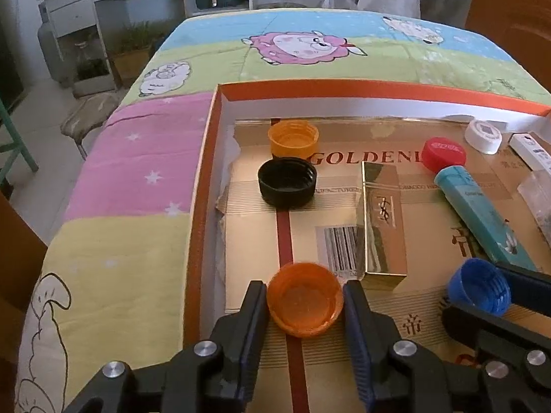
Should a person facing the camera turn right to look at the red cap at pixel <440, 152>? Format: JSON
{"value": "no"}
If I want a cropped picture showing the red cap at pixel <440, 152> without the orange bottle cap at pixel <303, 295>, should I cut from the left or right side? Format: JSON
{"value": "left"}
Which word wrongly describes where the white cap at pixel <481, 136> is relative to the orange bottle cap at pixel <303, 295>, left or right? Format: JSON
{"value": "left"}
